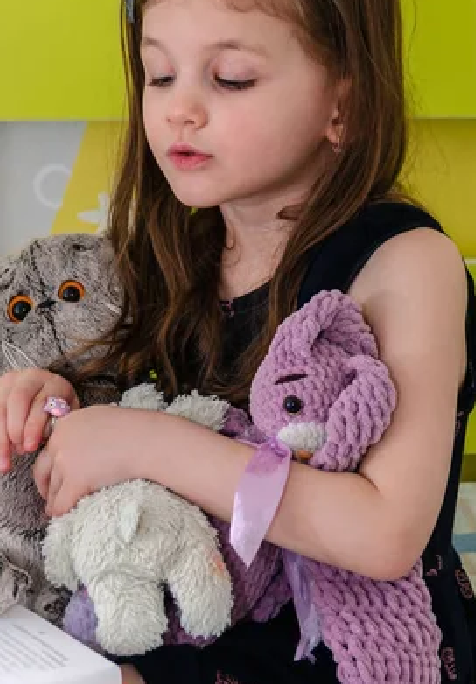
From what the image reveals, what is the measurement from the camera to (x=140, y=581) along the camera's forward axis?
3.43 feet

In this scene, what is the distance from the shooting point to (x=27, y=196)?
71.6 inches

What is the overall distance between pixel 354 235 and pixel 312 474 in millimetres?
235

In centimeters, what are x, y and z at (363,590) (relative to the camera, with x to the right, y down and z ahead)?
(10, 19, 109)

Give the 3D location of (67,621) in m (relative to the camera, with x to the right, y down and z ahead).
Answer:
(-0.13, 0.22, 1.10)

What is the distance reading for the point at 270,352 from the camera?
3.57 feet

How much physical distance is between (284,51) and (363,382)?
31 centimetres

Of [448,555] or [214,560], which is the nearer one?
[214,560]

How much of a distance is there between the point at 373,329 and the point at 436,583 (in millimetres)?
236

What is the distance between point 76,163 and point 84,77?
0.38ft

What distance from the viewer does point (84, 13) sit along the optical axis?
1746 mm

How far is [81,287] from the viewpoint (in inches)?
50.5

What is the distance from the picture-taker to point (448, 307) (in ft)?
3.69

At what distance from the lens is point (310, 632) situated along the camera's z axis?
1097 mm

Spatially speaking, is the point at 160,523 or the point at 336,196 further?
the point at 336,196

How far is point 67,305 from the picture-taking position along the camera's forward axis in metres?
1.27

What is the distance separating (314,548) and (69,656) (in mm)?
198

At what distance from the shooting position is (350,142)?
124cm

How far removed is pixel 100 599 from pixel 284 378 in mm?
214

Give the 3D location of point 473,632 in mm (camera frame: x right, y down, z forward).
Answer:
(208, 256, 1253)
